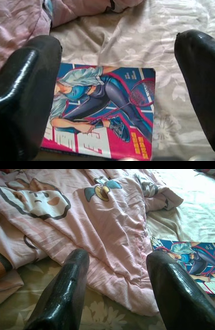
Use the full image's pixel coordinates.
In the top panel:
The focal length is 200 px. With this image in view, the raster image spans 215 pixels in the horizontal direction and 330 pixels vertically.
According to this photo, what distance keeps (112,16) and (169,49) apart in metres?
0.157

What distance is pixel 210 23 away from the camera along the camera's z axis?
0.420 m

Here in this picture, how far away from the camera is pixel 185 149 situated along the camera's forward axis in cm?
26.0

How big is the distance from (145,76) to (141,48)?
91 mm

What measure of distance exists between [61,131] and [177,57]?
220 millimetres

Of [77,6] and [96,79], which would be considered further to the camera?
[77,6]

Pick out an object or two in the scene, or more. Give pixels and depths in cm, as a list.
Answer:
- magazine (105, 111): 28.7 cm

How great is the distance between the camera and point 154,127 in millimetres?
283

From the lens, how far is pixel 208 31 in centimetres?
40.6

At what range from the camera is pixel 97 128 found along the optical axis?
10.71 inches

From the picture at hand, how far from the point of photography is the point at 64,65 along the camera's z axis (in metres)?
0.341

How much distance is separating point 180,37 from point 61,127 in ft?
0.756

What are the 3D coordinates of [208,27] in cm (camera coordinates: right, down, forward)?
(22.6, -11.9, 41.4)

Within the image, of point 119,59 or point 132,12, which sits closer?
point 119,59

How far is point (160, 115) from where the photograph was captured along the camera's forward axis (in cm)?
29.2

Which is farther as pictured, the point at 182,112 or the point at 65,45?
the point at 65,45

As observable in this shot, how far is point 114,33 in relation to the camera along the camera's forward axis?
1.281ft

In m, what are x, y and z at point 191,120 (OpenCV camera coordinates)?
(0.125, 0.060, 0.283)
